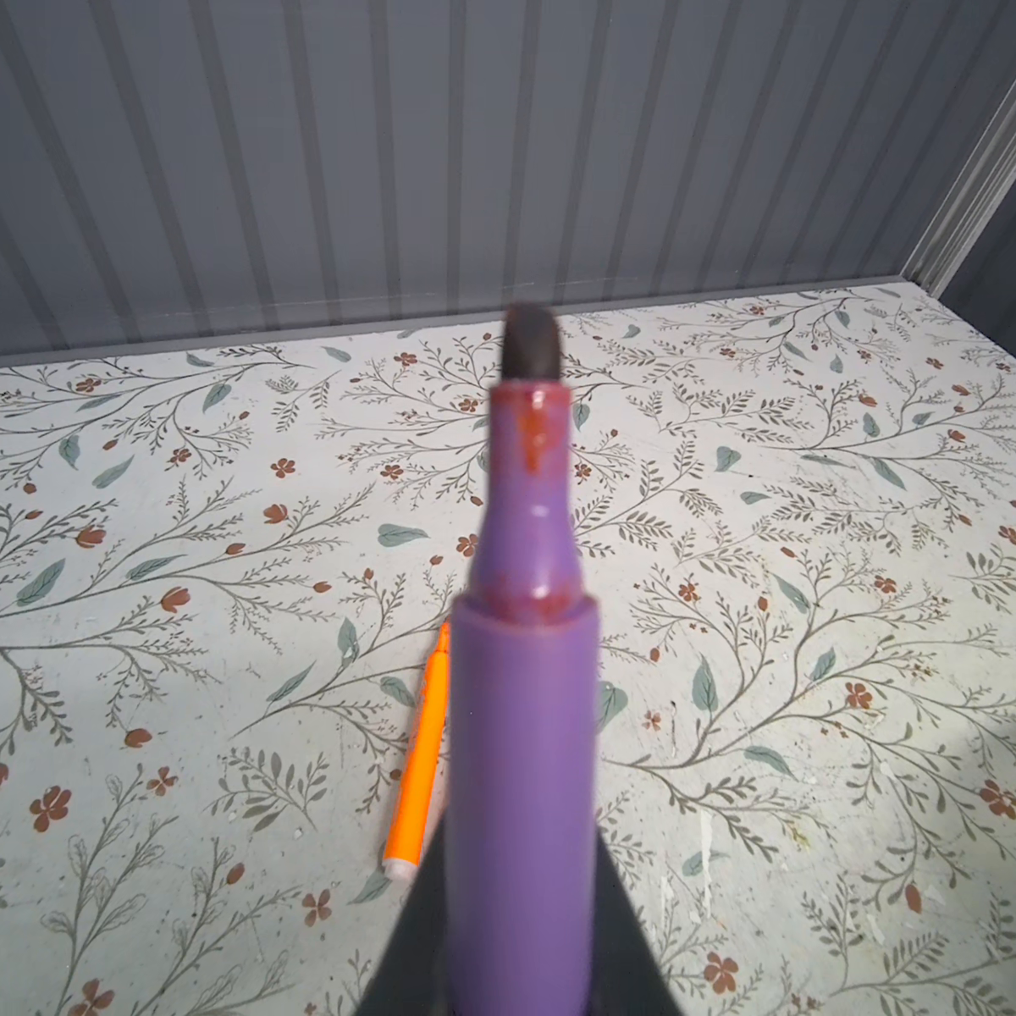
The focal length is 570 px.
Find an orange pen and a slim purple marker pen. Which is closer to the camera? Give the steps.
Orange pen: at (423, 753), depth ≈ 27.2 cm
Slim purple marker pen: at (520, 848), depth ≈ 5.3 cm
Depths: 5.3 < 27.2
Answer: slim purple marker pen
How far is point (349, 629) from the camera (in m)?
0.32
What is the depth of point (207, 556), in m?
0.35
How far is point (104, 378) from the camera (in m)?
0.44
